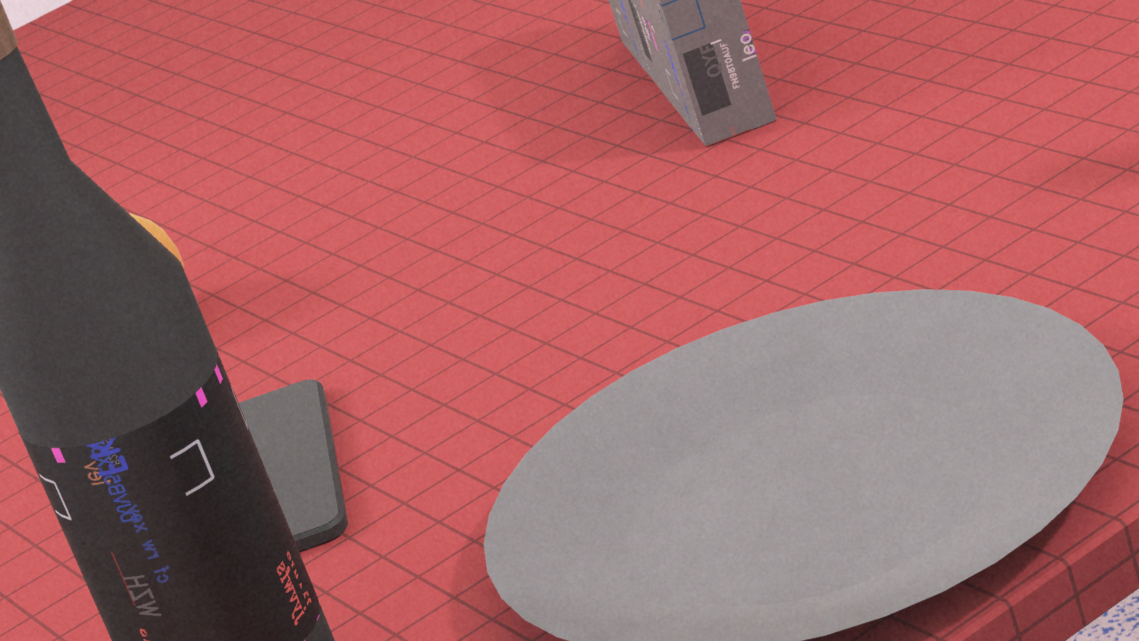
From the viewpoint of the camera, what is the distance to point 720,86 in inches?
59.02

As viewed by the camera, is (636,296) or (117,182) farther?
(117,182)

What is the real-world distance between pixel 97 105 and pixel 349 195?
0.995ft

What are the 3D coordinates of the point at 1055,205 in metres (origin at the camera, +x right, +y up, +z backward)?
(0.213, 0.050, -1.342)

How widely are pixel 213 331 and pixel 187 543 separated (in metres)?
0.42

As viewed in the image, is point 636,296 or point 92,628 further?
point 636,296

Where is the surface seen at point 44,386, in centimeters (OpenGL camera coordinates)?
(-18.1, -2.3, -106.0)

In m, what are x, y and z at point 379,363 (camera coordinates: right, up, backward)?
(-0.087, -0.020, -1.409)

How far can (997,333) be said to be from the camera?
4.012ft

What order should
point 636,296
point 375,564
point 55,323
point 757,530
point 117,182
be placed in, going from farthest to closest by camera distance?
1. point 117,182
2. point 636,296
3. point 375,564
4. point 757,530
5. point 55,323

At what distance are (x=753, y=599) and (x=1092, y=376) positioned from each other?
159 mm

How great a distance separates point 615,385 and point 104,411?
0.28 metres

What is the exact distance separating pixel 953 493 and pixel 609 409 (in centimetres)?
17.2

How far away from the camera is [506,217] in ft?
4.96

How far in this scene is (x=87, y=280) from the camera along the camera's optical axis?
105.2 cm

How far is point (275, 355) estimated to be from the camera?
1452 mm

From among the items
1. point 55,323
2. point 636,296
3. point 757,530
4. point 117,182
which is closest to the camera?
point 55,323

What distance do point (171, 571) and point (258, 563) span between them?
0.03 metres

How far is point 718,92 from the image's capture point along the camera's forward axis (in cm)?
150.0

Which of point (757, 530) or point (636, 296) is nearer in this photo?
point (757, 530)

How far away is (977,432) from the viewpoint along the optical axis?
1.18m

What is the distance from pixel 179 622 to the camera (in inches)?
43.31

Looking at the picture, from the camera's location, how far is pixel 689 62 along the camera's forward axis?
58.69 inches
